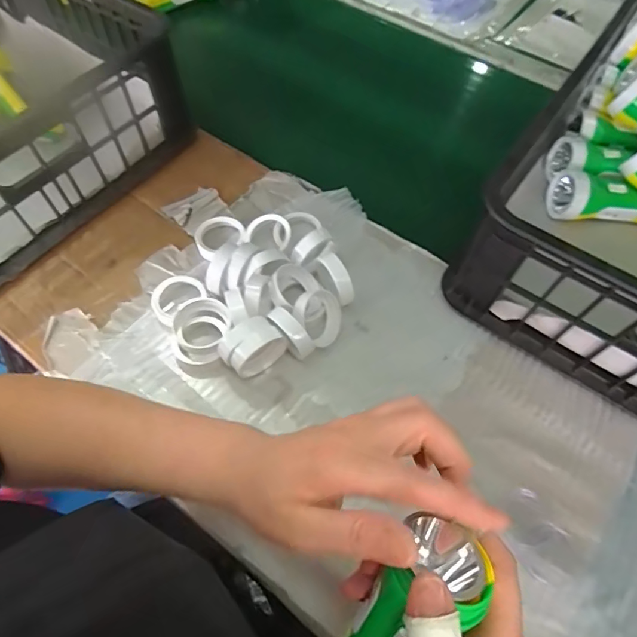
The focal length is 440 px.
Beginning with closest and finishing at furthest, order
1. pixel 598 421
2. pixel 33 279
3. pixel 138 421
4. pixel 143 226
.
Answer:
pixel 138 421
pixel 598 421
pixel 33 279
pixel 143 226

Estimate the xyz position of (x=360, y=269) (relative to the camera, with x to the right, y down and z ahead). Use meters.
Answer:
(0.043, -0.051, 0.465)

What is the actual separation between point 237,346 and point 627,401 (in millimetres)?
354

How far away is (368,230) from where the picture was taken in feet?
1.649

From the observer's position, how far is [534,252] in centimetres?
35.3

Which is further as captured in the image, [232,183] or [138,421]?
[232,183]

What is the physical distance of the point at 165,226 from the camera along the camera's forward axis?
0.498 meters

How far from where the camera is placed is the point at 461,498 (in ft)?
0.723

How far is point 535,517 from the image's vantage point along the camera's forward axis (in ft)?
1.179

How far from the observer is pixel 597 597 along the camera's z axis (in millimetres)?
335

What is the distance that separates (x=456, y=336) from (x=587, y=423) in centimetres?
13.5

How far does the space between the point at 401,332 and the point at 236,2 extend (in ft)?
2.286

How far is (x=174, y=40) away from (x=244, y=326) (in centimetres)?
67.1

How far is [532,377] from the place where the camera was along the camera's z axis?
41.8 cm

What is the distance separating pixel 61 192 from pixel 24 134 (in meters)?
0.076

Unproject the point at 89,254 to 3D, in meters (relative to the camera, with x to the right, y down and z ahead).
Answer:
(-0.248, -0.070, 0.481)

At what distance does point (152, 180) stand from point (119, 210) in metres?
0.053

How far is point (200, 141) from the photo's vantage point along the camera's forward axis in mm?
572

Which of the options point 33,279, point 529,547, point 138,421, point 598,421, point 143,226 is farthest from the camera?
point 143,226

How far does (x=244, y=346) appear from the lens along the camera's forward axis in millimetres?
379

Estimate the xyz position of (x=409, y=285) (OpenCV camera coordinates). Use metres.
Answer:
(0.095, -0.034, 0.464)

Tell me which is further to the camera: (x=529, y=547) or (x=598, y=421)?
(x=598, y=421)

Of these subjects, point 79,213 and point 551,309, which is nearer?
point 551,309
